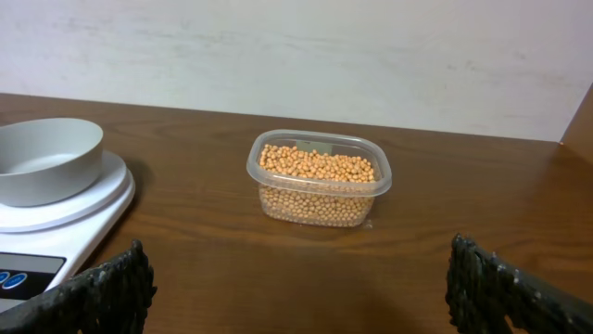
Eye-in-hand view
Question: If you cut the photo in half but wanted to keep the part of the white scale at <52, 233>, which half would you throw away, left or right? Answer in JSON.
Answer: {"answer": "right"}

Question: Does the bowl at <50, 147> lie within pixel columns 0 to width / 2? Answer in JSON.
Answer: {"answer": "yes"}

